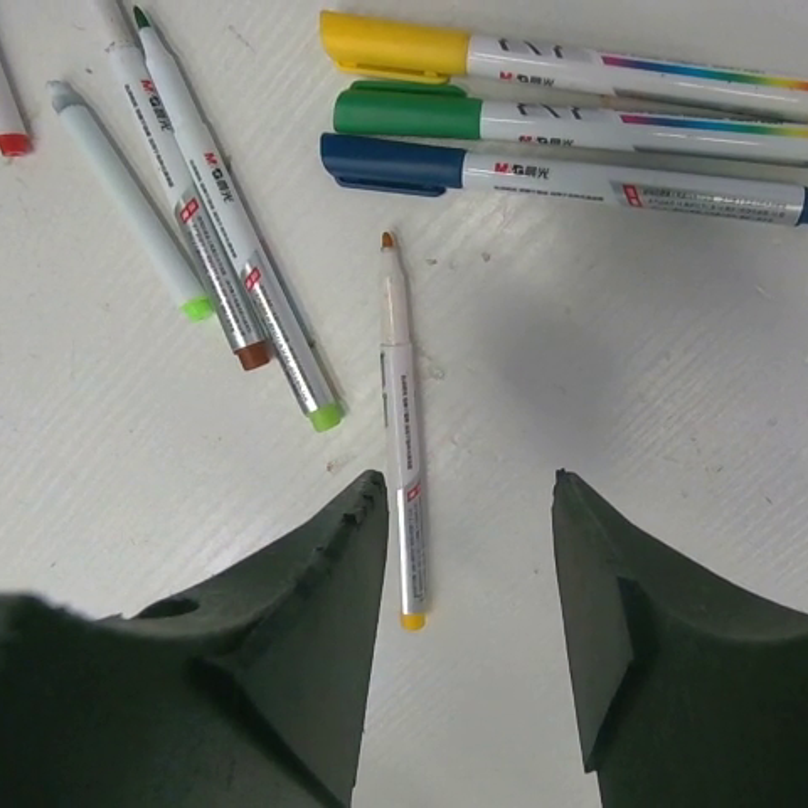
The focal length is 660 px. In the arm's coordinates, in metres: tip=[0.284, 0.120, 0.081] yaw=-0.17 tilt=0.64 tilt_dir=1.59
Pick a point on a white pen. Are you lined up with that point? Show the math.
White pen: pixel (398, 357)
Spot straight below the gripper: (501, 414)
Gap right in the picture: about -0.033 m
Gap up in the picture: about 0.019 m
Picture right, in the arm's axes = (cos(yaw), sin(yaw)) = (cos(-0.17), sin(-0.17)) = (0.986, -0.169)
Picture up, in the arm's axes = (-sin(yaw), cos(yaw)) = (0.169, 0.986)
Move = gap right * picture right + gap up * picture up = -0.033 * (0.986, -0.169) + 0.019 * (0.169, 0.986) = (-0.029, 0.024) m
Target = tip + move = (0.284, 0.120) + (-0.029, 0.024) = (0.255, 0.144) m
Distance to move = sqrt((-0.029)^2 + 0.024^2) = 0.038 m
Lined up (within 0.02 m)? 0.038 >= 0.02, so no
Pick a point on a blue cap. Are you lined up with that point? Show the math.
Blue cap: pixel (367, 164)
Spot straight below the gripper: (501, 414)
Gap right in the picture: about -0.037 m
Gap up in the picture: about 0.075 m
Picture right, in the arm's axes = (cos(yaw), sin(yaw)) = (cos(-0.17), sin(-0.17)) = (0.986, -0.169)
Picture up, in the arm's axes = (-sin(yaw), cos(yaw)) = (0.169, 0.986)
Move = gap right * picture right + gap up * picture up = -0.037 * (0.986, -0.169) + 0.075 * (0.169, 0.986) = (-0.024, 0.080) m
Target = tip + move = (0.284, 0.120) + (-0.024, 0.080) = (0.260, 0.200) m
Distance to move = sqrt((-0.024)^2 + 0.080^2) = 0.084 m
Lined up (within 0.02 m)? 0.084 >= 0.02, so no
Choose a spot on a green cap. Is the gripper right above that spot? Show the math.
Green cap: pixel (371, 108)
Spot straight below the gripper: (501, 414)
Gap right in the picture: about -0.036 m
Gap up in the picture: about 0.090 m
Picture right, in the arm's axes = (cos(yaw), sin(yaw)) = (cos(-0.17), sin(-0.17)) = (0.986, -0.169)
Picture up, in the arm's axes = (-sin(yaw), cos(yaw)) = (0.169, 0.986)
Move = gap right * picture right + gap up * picture up = -0.036 * (0.986, -0.169) + 0.090 * (0.169, 0.986) = (-0.020, 0.095) m
Target = tip + move = (0.284, 0.120) + (-0.020, 0.095) = (0.264, 0.215) m
Distance to move = sqrt((-0.020)^2 + 0.095^2) = 0.097 m
Lined up (within 0.02 m)? 0.097 >= 0.02, so no
